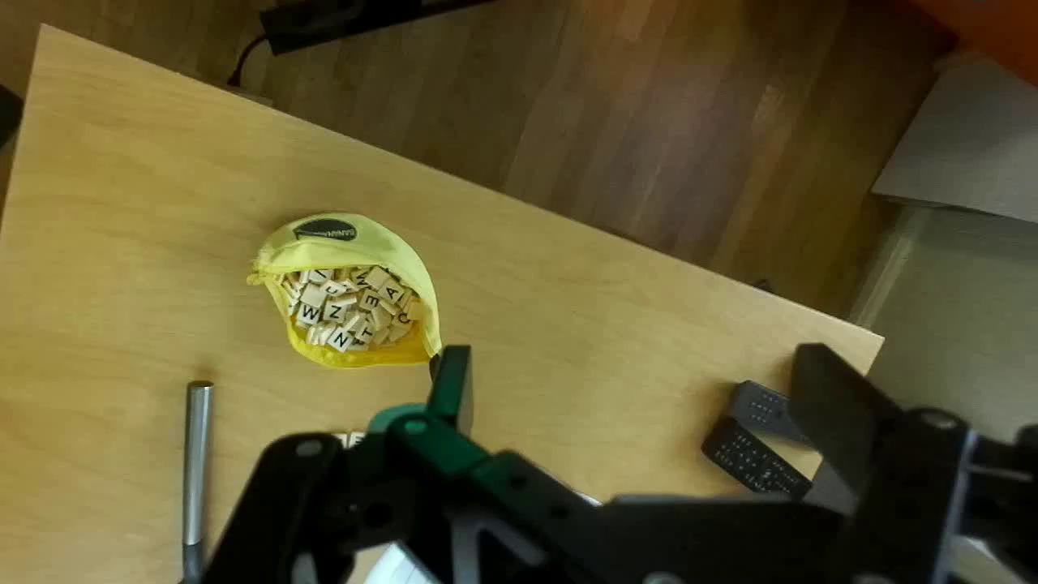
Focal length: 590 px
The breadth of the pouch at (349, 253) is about 14.4 centimeters.
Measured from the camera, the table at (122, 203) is 50.1 centimeters away.
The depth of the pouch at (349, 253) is 50.6 centimeters.
